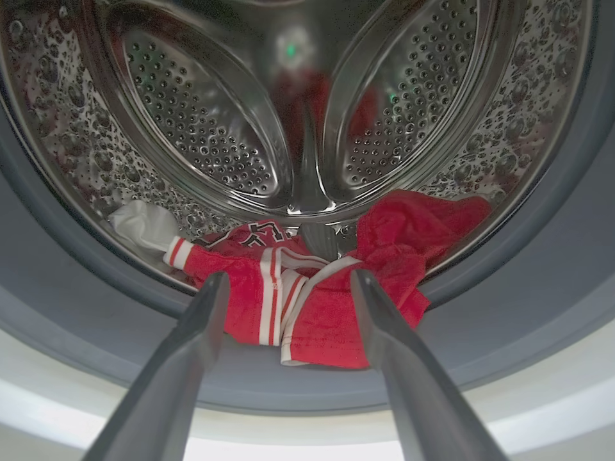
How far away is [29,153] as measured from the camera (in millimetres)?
171

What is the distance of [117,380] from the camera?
0.190 meters

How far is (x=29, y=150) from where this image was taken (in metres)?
0.172

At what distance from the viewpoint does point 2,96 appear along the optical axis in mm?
156
